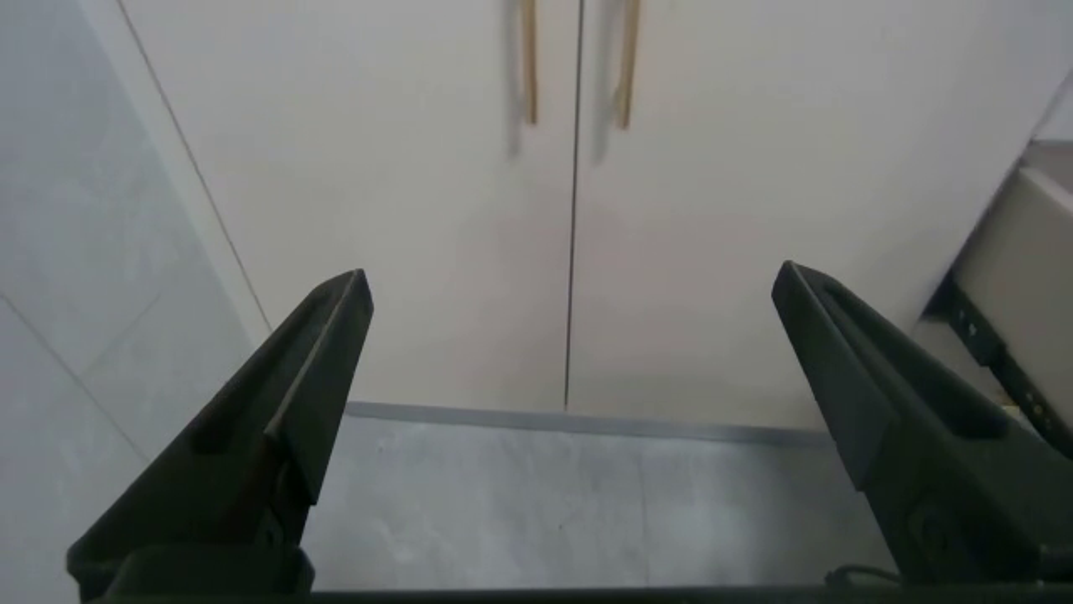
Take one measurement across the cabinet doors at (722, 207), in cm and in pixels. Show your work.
True span ≈ 38.4 cm
Opposite edges: (577, 202), (977, 216)
Span in the image = √((977 - 577)² + (216 - 202)²) = 400 px
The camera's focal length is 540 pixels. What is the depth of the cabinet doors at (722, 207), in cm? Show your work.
Depth = focal length × true span / span in the image = 540 × 38.4 / 400 = 51.8 cm
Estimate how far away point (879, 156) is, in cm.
47.9
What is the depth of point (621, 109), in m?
0.456
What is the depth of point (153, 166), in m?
0.553
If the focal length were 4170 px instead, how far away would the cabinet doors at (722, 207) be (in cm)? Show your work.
Depth = focal length × true span / span in the image = 4170 × 38.4 / 400 = 400.3 cm
